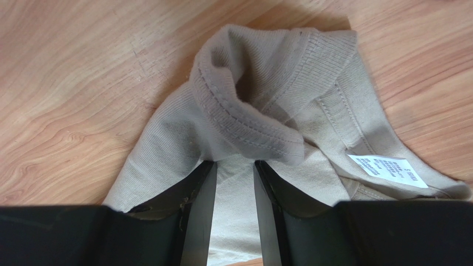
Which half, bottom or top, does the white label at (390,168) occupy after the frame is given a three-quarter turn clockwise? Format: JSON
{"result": "top"}
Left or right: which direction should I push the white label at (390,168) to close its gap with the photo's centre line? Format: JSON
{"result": "left"}
